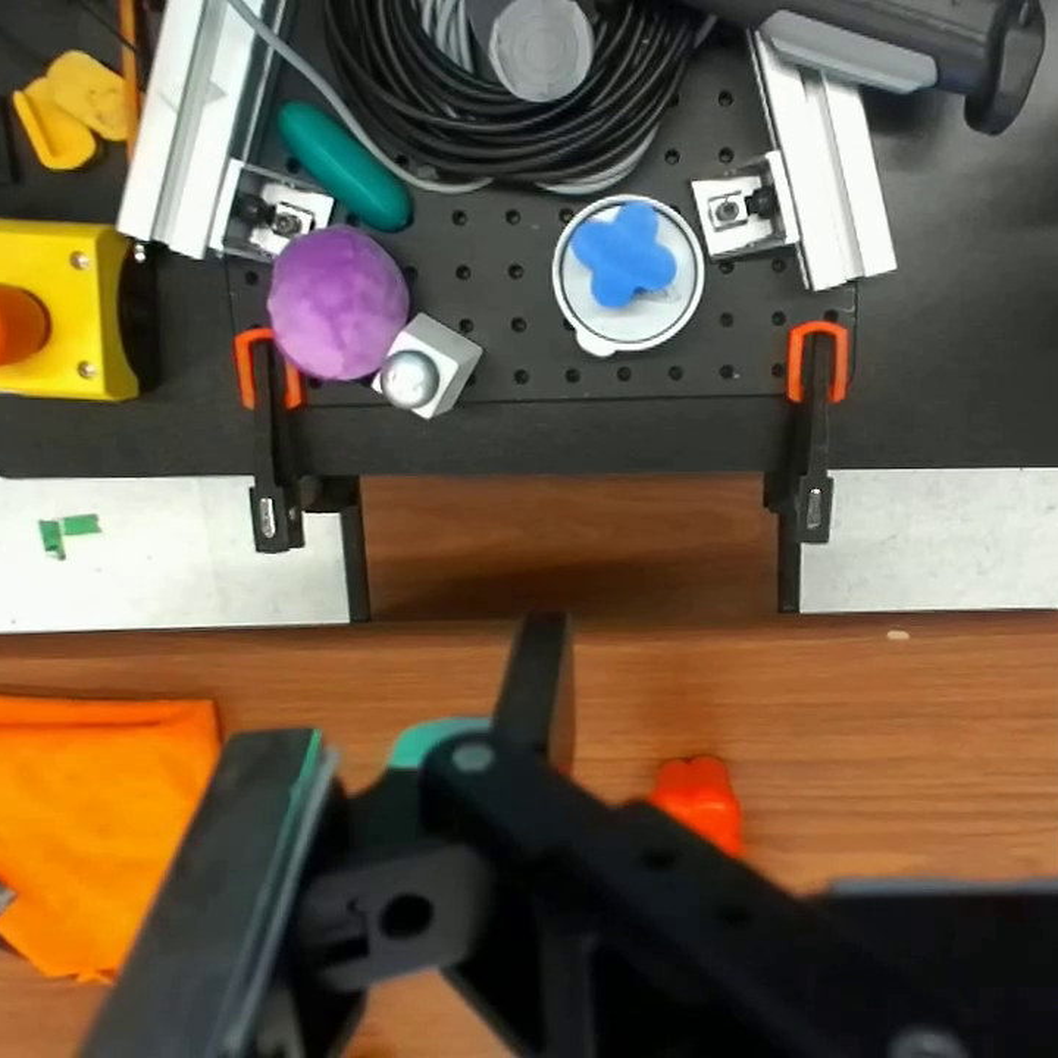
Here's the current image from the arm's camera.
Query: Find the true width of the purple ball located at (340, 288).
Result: 6.0 centimeters
